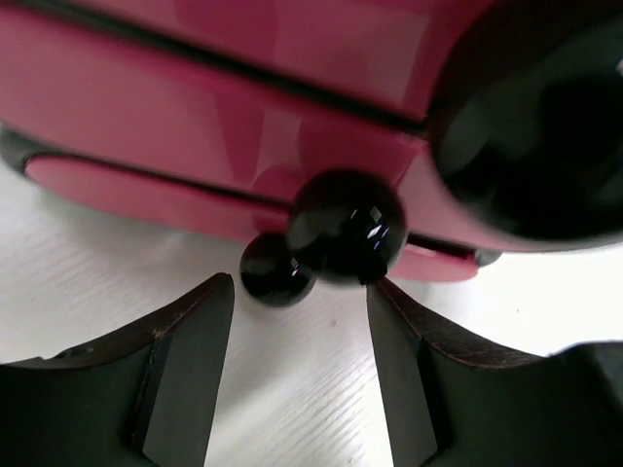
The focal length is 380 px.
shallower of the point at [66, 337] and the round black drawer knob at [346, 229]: The round black drawer knob at [346, 229].
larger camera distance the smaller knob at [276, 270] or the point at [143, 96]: The smaller knob at [276, 270].
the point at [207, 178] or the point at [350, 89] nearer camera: The point at [350, 89].
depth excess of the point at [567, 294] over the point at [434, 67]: 0.179 metres.
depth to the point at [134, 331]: 0.089 metres.
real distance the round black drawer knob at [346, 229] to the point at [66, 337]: 0.125 metres.
